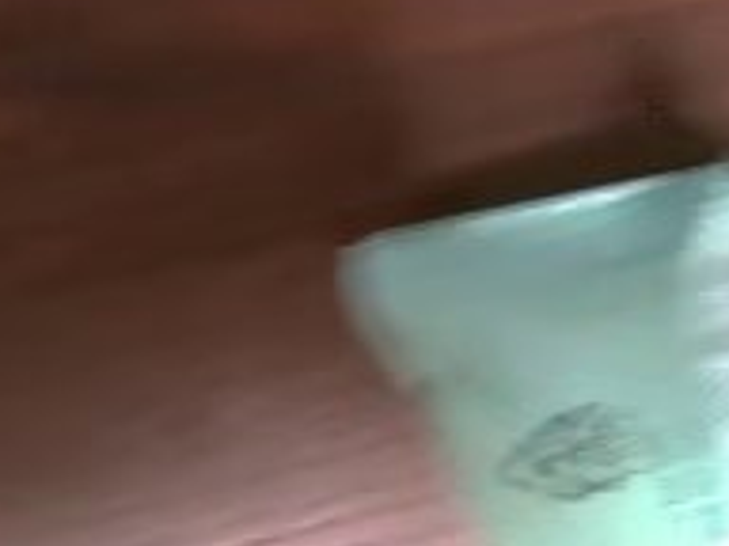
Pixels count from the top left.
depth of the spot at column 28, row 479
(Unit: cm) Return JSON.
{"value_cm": 14.0}

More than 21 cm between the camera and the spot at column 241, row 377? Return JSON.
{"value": false}

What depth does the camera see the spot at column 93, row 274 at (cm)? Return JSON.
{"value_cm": 13.9}

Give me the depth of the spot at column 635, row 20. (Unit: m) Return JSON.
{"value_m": 0.143}

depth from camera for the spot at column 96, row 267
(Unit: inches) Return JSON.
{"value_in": 5.5}

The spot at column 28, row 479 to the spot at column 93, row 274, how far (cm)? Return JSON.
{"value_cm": 2.3}

